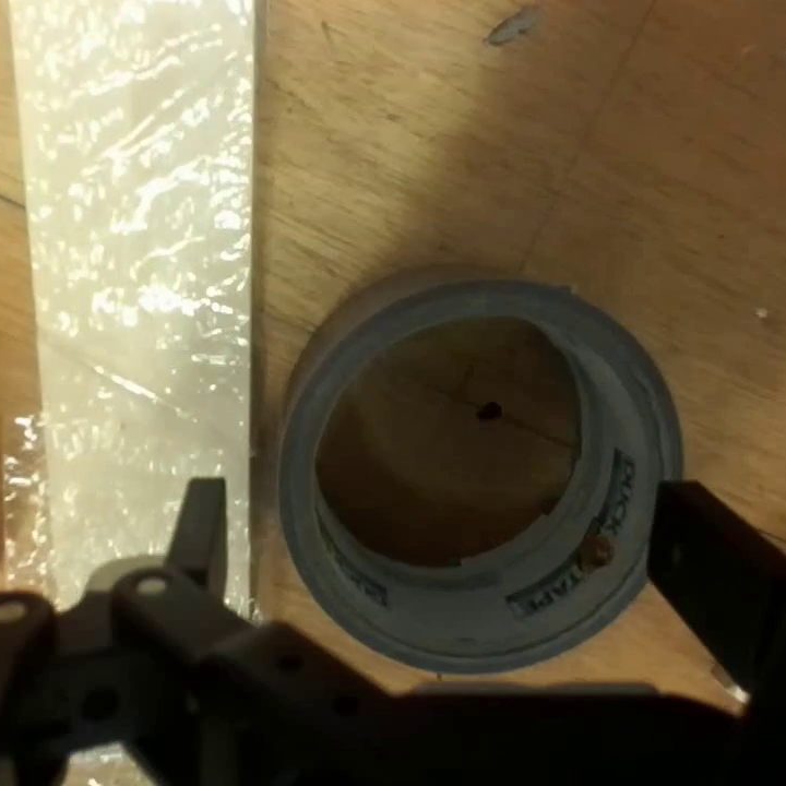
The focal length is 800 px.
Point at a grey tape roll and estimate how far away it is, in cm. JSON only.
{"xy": [488, 615], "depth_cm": 20.2}
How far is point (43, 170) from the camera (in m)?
0.197
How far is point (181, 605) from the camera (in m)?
0.112
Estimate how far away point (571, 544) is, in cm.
20.7
